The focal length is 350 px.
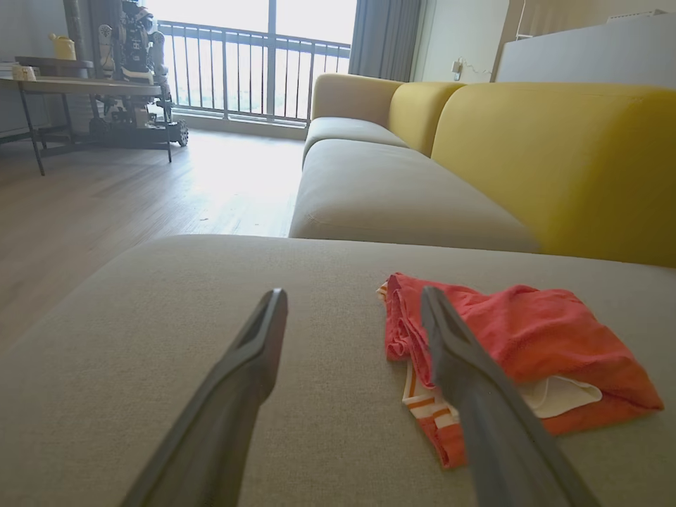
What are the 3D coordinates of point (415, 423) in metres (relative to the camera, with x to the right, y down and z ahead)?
(0.056, 0.124, 0.241)

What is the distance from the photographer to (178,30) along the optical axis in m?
3.414

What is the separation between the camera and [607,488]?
8.28 inches

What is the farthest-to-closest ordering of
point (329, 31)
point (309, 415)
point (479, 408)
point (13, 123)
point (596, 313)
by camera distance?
point (329, 31), point (13, 123), point (596, 313), point (309, 415), point (479, 408)

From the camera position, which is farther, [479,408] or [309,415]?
[309,415]

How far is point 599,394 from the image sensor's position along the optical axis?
0.786ft

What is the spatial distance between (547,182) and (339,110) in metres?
2.223

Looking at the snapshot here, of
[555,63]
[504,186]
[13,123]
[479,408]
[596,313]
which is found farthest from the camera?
[13,123]

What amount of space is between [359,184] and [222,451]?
2.846 feet

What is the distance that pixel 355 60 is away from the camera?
341.5 centimetres

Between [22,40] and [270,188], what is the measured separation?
6.906 feet

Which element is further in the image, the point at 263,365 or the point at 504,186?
the point at 504,186

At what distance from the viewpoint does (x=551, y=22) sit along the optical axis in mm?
1596

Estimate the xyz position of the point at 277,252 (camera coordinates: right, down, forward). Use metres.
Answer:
(-0.081, -0.001, 0.469)

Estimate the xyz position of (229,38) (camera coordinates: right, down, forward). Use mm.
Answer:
(-1060, -2120, 3461)

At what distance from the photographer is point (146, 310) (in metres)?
0.338

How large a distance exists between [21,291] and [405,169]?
3.872ft

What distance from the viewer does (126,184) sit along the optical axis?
183.1cm

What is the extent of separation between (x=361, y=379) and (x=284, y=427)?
7.0 cm

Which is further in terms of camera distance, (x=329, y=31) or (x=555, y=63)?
(x=329, y=31)

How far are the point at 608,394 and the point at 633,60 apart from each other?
3.639ft

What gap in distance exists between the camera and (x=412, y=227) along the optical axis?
2.362ft

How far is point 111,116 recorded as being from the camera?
2578mm
